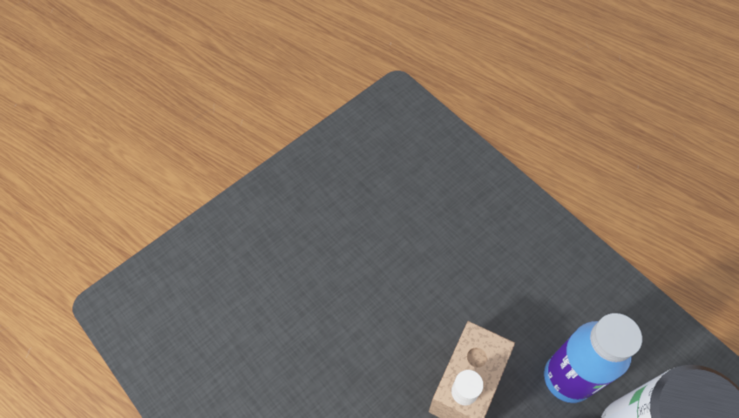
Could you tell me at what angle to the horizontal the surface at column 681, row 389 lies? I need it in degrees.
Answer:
0 degrees
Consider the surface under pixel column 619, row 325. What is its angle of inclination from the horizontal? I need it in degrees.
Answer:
0 degrees
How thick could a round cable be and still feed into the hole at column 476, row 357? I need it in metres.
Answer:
0.015 meters
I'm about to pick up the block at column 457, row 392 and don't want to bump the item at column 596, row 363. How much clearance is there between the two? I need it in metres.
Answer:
0.036 meters
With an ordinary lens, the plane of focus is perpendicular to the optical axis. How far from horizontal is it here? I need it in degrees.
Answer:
27 degrees
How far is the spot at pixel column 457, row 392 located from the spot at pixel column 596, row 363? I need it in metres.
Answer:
0.099 meters
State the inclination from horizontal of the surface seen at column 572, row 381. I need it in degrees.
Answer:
90 degrees
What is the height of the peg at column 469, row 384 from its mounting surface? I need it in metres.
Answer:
0.028 meters
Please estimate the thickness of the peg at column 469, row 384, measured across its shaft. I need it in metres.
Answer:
0.020 meters
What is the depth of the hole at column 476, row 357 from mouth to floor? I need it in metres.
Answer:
0.006 meters
